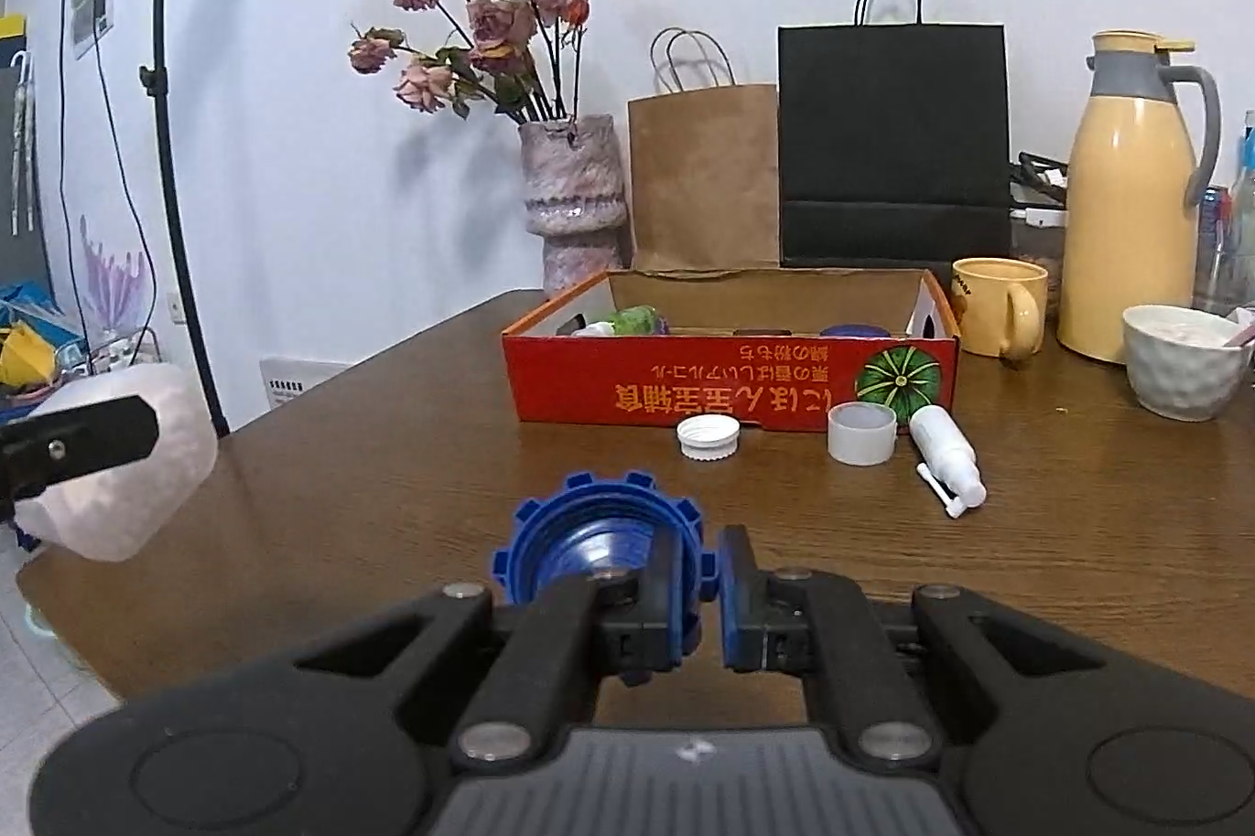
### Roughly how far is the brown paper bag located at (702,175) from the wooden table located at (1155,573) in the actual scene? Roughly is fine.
662 millimetres

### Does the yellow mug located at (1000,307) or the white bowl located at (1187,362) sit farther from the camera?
The yellow mug

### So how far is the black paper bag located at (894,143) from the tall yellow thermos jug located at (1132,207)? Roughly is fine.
266 millimetres

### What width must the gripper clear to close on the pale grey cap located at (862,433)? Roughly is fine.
44 millimetres

